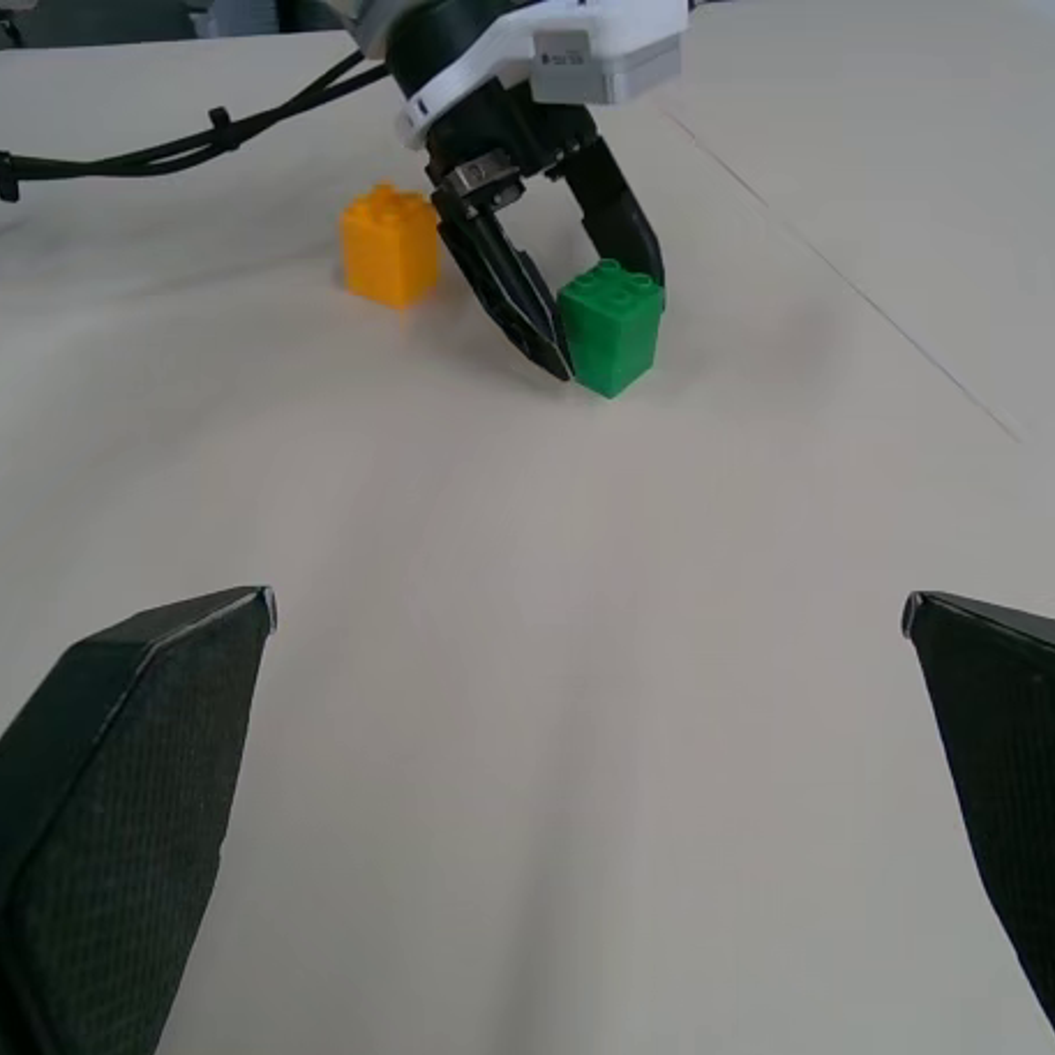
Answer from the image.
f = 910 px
Listing the yellow-orange brick near <391, 243> and the green cube near <610, 310> by position from left to right, someone accidentally reversed the order. Which ended up first, the green cube near <610, 310> or the yellow-orange brick near <391, 243>?
Answer: The green cube.
Suppose a caption reads 'the yellow-orange brick near <391, 243> appears on the right side of the green cube near <610, 310>'. Is the caption correct?
Answer: No.
